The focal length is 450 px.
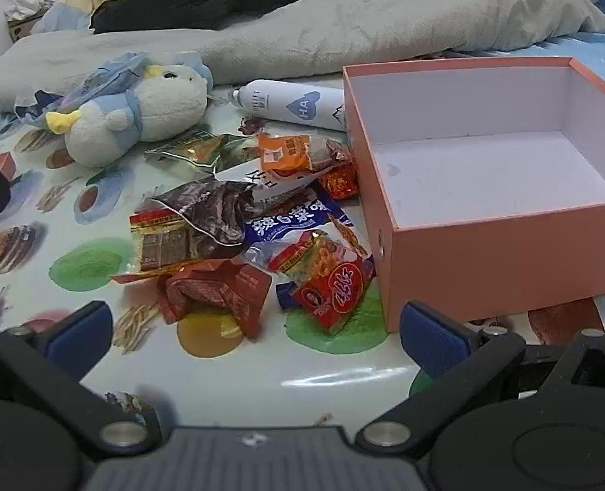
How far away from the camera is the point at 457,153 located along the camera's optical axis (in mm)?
554

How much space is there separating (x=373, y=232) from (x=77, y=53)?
0.757 metres

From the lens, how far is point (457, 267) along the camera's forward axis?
0.318 meters

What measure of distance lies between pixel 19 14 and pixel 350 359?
6.526 feet

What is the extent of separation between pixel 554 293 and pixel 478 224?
5.21 inches

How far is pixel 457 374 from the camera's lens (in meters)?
0.076

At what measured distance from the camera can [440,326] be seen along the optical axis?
0.345 feet

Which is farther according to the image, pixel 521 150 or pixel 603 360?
pixel 521 150

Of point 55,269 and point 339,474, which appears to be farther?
point 55,269

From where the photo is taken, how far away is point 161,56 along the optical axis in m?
0.602

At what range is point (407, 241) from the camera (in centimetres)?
29.7

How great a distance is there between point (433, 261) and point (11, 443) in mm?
295

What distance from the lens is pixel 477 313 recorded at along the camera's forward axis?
1.181ft

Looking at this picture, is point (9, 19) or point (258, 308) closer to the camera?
point (258, 308)

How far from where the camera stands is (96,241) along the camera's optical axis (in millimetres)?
491

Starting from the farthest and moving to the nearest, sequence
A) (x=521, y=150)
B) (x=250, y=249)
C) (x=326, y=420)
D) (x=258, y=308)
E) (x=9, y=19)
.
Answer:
(x=9, y=19), (x=521, y=150), (x=250, y=249), (x=258, y=308), (x=326, y=420)

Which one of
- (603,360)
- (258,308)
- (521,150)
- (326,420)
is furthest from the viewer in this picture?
(521,150)

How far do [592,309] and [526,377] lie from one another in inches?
14.05

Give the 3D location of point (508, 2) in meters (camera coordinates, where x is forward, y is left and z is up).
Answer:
(0.717, -0.419, 0.459)

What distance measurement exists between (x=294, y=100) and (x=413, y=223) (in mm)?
259

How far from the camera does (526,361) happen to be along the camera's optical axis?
0.083 m

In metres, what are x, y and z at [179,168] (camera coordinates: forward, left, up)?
(0.587, 0.168, 0.105)

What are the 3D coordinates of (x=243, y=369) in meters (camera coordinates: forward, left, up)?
(0.361, 0.047, -0.104)
